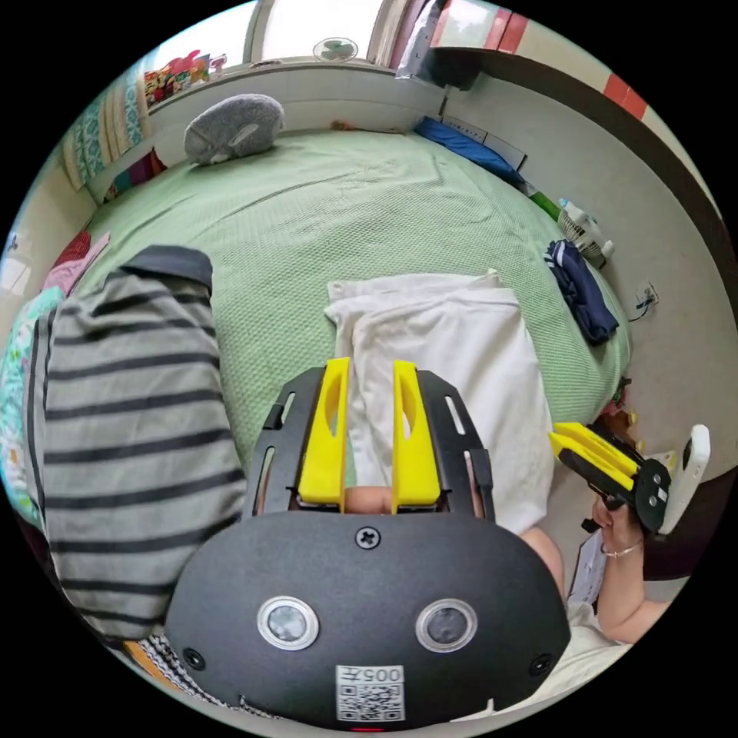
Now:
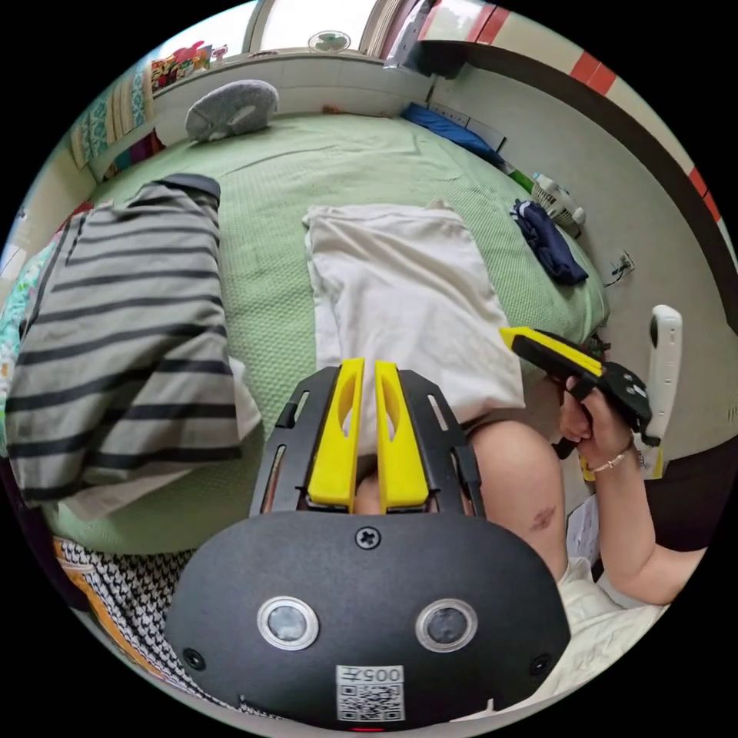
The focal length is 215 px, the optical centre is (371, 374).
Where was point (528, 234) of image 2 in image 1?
[565, 288]
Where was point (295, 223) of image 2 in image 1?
[310, 307]
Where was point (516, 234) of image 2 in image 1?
[554, 290]
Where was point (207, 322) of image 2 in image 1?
[234, 508]
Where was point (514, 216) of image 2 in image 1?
[550, 263]
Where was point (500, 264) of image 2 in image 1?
[545, 342]
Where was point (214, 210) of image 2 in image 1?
[206, 305]
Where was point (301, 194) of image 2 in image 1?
[316, 257]
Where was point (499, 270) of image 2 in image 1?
[542, 351]
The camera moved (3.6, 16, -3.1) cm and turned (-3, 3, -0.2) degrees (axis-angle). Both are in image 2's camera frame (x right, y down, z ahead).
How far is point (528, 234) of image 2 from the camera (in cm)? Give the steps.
In image 1: (565, 288)
Lens distortion: too large to triangulate
Depth ≈ 44.7 cm
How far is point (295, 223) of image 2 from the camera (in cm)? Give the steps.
In image 1: (310, 307)
Lens distortion: too large to triangulate
Depth ≈ 31.9 cm
